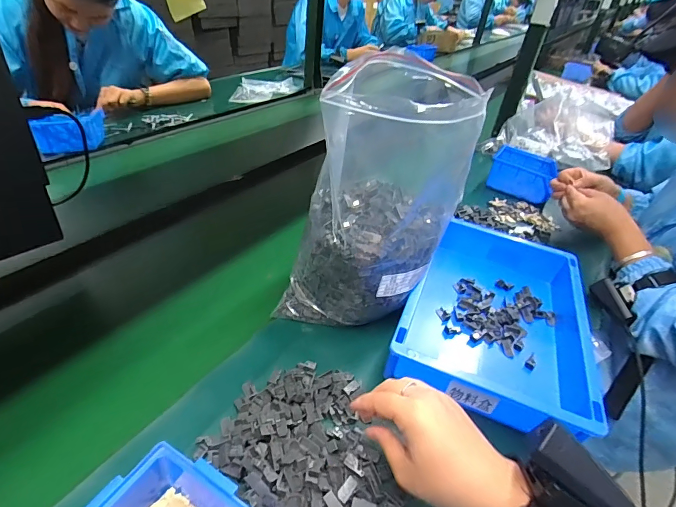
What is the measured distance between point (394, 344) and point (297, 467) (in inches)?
5.93

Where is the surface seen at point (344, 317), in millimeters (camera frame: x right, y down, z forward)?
(8, 80, 486)

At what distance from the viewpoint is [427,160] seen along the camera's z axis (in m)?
0.487

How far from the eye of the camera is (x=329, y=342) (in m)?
0.493

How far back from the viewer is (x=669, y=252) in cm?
59.4

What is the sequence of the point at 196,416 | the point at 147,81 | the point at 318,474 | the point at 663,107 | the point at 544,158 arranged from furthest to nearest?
the point at 147,81, the point at 544,158, the point at 663,107, the point at 196,416, the point at 318,474

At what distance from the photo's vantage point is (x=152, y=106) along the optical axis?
1150 mm

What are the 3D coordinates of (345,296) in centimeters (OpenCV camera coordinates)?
(0.8, 5.1, 45.6)

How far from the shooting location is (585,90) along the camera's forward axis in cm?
177.7

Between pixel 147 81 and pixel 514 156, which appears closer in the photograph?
pixel 514 156

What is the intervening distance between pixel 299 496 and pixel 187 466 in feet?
0.320

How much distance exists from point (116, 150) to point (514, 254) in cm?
88.7

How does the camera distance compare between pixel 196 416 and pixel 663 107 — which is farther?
pixel 663 107

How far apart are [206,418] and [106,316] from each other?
12.55 inches

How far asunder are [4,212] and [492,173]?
0.901m

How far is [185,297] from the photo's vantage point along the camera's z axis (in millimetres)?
529

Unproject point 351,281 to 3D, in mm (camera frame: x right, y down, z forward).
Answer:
(14, 31, 431)

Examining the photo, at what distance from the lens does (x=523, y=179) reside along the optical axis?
2.833 ft

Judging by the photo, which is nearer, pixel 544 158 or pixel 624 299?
pixel 624 299

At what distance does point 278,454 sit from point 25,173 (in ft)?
1.516

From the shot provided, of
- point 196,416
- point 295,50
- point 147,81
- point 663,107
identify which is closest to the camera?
point 196,416

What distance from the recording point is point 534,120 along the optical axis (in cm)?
119.8

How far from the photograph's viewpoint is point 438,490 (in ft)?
0.945
